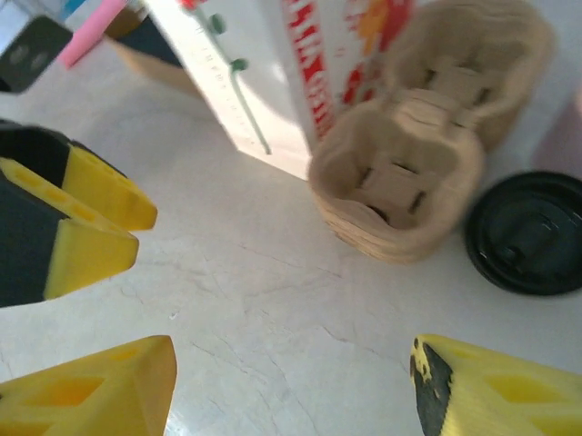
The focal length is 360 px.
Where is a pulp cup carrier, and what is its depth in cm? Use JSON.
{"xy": [427, 154], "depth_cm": 26.8}
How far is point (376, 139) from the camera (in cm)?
28.2
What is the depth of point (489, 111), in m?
0.246
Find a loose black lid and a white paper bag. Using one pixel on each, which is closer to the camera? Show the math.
Loose black lid: pixel (527, 232), depth ~ 26.6 cm
White paper bag: pixel (264, 73), depth ~ 23.2 cm
Comparison: 23.2 < 26.6
Answer: white paper bag
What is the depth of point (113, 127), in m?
0.464
